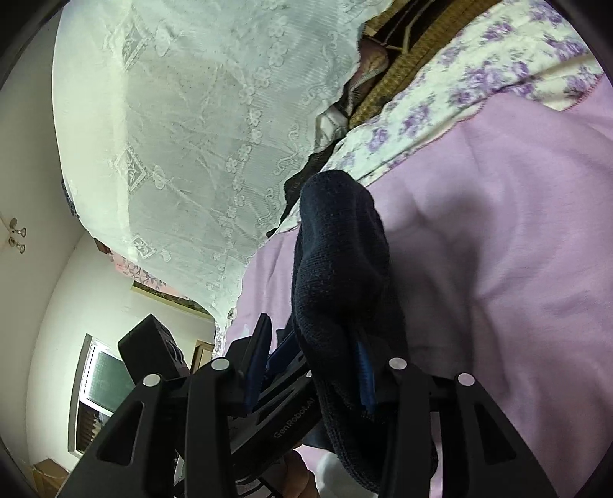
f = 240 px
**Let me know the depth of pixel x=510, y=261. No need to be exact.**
104 mm

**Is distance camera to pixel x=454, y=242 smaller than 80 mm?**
no

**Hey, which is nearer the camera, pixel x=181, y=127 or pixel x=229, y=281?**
pixel x=181, y=127

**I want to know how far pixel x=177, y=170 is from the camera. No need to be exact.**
594 mm

